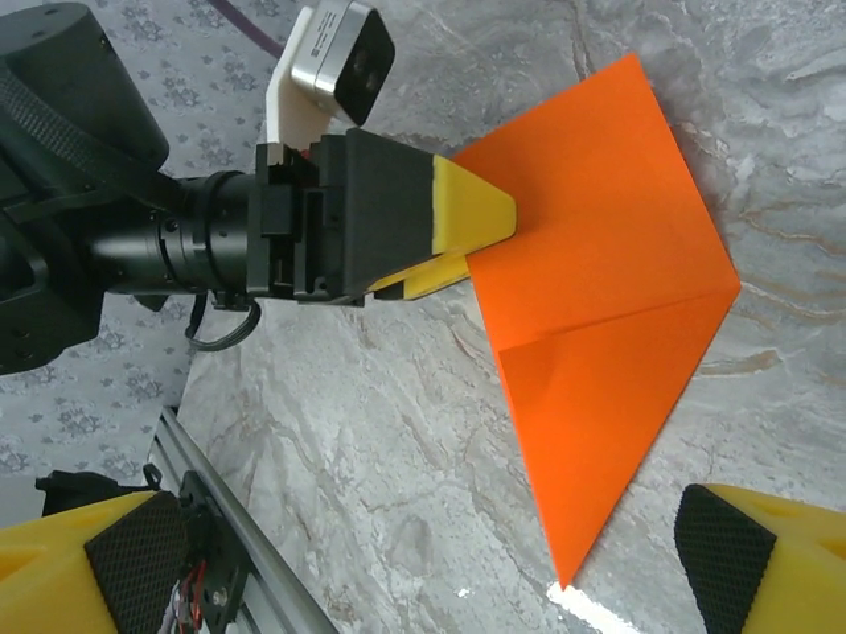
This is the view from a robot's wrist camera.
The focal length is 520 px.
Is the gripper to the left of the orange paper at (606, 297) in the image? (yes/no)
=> Yes
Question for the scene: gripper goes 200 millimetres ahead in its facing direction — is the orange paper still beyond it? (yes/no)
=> No
